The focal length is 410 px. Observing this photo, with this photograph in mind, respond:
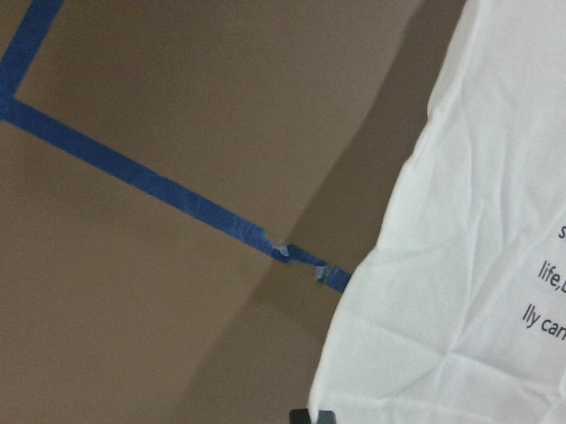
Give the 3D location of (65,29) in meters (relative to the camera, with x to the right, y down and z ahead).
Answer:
(-0.088, -0.074, 0.165)

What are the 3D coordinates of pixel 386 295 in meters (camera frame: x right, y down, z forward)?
(0.049, 0.039, 0.196)

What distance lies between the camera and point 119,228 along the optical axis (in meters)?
0.18

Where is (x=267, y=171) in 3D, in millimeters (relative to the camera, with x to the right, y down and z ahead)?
(-7, -19, 185)

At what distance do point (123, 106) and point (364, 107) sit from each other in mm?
105

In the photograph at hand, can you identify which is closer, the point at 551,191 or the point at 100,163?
the point at 100,163

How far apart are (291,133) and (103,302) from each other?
4.44 inches

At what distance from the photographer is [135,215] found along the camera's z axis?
179 millimetres

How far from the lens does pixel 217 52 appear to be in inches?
6.87

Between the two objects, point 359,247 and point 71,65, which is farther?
point 359,247

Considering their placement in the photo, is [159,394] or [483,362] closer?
[159,394]

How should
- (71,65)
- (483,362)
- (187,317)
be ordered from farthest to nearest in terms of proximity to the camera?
(483,362), (187,317), (71,65)

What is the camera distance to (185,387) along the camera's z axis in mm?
195

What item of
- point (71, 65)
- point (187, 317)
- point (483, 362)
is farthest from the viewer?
point (483, 362)

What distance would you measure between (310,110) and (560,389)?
0.21 meters

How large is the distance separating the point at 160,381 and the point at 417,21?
0.20 m

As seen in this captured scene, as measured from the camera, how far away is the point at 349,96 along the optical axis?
0.19m

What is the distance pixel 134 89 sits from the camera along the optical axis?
0.563ft

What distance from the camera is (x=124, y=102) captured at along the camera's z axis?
17.2cm

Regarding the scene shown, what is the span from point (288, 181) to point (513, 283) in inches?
5.11

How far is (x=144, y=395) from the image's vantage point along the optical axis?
0.632 ft

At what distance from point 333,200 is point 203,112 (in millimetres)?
70

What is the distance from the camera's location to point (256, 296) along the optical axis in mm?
193
